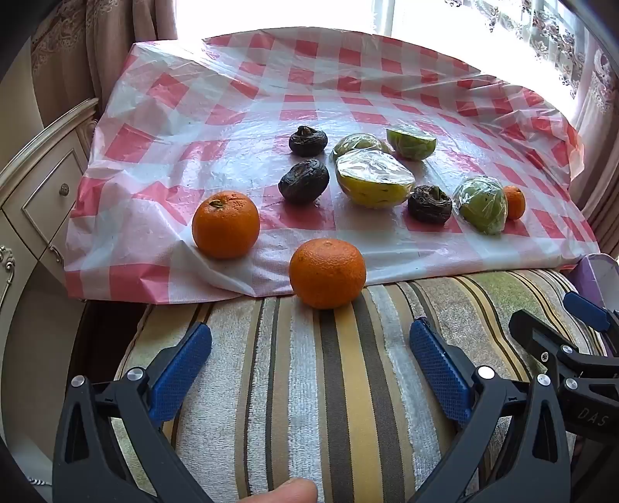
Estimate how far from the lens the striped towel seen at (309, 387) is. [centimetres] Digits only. 9.4
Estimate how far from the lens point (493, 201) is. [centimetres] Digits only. 16.4
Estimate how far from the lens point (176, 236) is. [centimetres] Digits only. 13.2
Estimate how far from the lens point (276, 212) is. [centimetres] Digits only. 18.1
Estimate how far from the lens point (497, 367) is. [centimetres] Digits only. 8.3
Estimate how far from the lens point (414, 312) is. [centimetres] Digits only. 11.9
